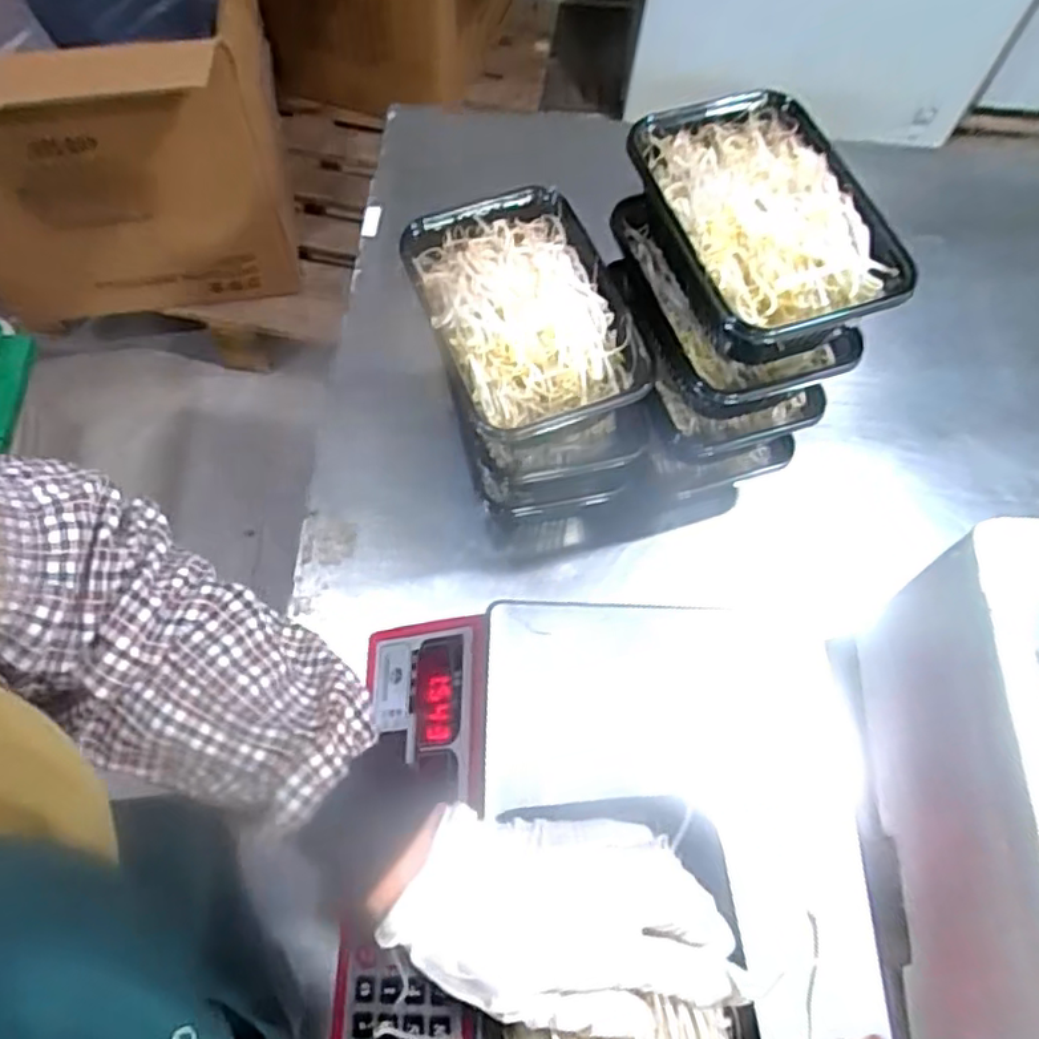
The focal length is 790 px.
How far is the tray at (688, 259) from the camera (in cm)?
49.8
